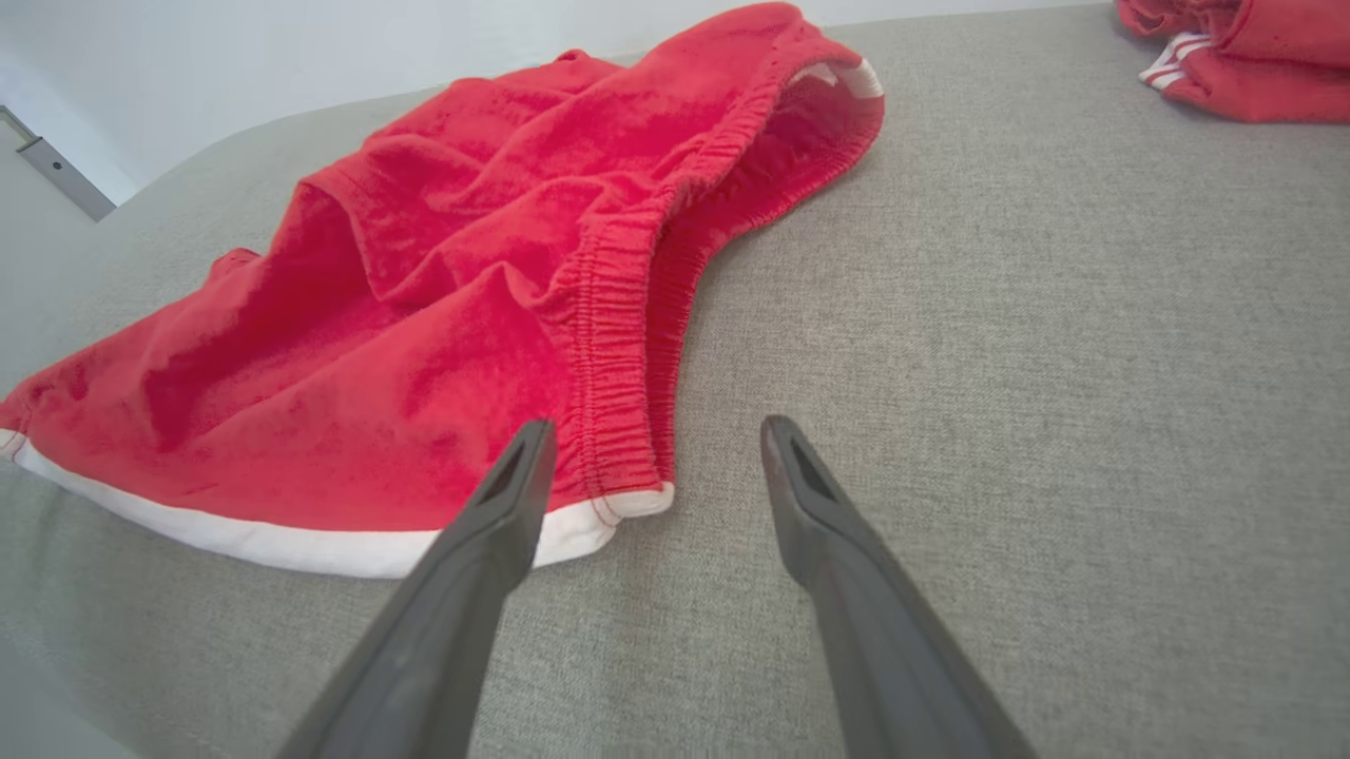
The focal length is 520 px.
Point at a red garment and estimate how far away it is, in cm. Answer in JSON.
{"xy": [288, 420], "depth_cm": 18.5}
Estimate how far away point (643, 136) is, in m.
0.19
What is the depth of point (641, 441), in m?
0.14
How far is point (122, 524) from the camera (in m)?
0.20
